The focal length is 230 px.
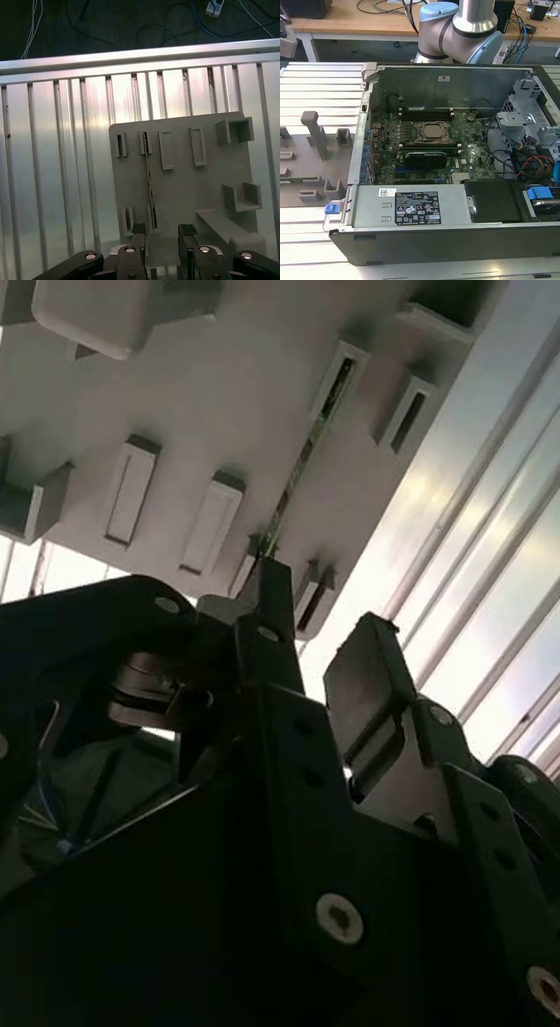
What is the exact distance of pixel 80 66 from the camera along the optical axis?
364 millimetres

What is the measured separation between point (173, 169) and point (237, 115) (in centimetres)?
12.8

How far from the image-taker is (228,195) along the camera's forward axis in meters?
0.322

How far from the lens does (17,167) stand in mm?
349

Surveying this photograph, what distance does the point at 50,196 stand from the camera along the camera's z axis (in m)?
0.347

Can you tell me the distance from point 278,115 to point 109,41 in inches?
41.06

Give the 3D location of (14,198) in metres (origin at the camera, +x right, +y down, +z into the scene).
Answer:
(-0.187, 0.088, 0.347)

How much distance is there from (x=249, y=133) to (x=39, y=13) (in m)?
1.307

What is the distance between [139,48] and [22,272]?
1.115 m

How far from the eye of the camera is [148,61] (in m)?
0.364

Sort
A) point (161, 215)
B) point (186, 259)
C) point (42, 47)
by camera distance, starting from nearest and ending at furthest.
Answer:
point (186, 259), point (161, 215), point (42, 47)

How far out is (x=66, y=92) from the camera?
0.357m

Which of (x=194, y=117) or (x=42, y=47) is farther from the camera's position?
(x=42, y=47)

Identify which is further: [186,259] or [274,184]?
[274,184]

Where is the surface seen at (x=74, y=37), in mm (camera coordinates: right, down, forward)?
(-339, -534, 1209)

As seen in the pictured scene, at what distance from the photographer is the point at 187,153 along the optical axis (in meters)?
0.343

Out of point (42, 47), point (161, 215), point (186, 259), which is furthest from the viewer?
point (42, 47)

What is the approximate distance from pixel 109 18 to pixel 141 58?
1005 mm

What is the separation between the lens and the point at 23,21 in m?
1.221

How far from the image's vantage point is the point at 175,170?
34.2 centimetres

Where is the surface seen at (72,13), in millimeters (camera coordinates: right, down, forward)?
(-350, -658, 1214)

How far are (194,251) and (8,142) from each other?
337 millimetres
